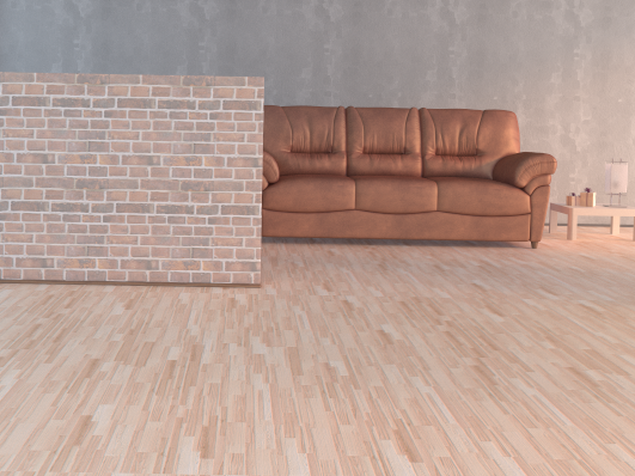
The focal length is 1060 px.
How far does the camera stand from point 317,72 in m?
8.88

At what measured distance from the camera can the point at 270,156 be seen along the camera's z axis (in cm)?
721

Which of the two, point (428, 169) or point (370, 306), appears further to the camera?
point (428, 169)

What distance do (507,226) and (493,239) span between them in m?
0.13

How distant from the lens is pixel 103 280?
5294 mm

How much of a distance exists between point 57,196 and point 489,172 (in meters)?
3.74

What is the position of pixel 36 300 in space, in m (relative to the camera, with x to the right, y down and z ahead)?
(-1.28, 0.29, 4.79)

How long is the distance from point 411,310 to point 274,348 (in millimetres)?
1073

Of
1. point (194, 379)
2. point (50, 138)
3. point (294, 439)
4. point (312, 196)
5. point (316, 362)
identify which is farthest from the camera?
point (312, 196)

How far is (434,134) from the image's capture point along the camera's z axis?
314 inches

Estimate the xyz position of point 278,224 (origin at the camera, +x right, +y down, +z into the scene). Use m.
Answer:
(-0.27, -0.09, 7.24)

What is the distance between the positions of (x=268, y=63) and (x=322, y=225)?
2.14 metres

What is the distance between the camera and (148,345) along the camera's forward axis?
3931mm

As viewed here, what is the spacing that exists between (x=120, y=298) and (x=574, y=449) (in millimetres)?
2621

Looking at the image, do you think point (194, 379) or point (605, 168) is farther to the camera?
point (605, 168)

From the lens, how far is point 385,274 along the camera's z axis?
5.95 m

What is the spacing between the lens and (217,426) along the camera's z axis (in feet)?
9.61

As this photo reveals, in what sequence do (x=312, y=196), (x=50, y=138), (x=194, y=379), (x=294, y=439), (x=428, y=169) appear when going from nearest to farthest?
(x=294, y=439)
(x=194, y=379)
(x=50, y=138)
(x=312, y=196)
(x=428, y=169)

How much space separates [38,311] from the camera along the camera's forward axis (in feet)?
14.9

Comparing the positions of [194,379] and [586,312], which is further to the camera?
[586,312]

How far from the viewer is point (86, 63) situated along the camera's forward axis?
8.73 metres

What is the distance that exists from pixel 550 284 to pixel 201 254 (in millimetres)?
1882

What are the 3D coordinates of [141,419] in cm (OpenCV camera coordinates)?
(-49, 50, 297)
